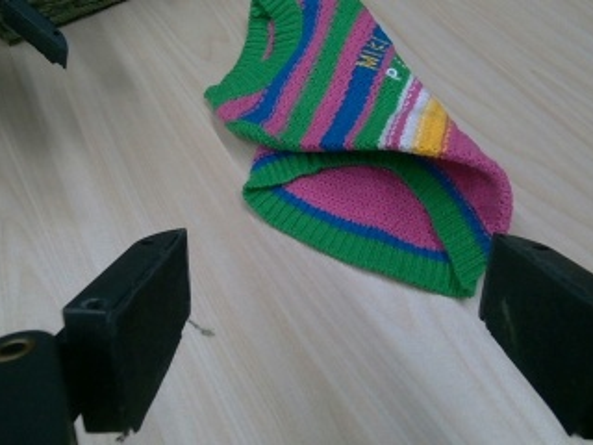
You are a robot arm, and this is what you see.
Tell me the distance between the point at <338, 232> and the point at <0, 169>. Answer in centimetres. Round it. Tell me briefly. Answer: Somewhere around 23 cm.
Which sits closer to the camera, the point at <536, 336> or the point at <47, 227>, in this frame? Tell me briefly. Answer: It's the point at <536, 336>.
the point at <0, 169> further than 20 cm from cam
Yes or no? Answer: yes
In the actual world, the point at <47, 227> is how far from the point at <314, 173>? Answer in centimetres. Round it. Tell me briefly. Answer: Roughly 17 cm in a straight line.
What's the camera depth reading for the point at <221, 154>? Answer in centimetres. Round it. Tell me briefly. Answer: About 27 cm from the camera.
What is the depth value of the point at <588, 190>? Answer in centimetres. Round it. Tell me briefly. Answer: Depth: 24 cm.
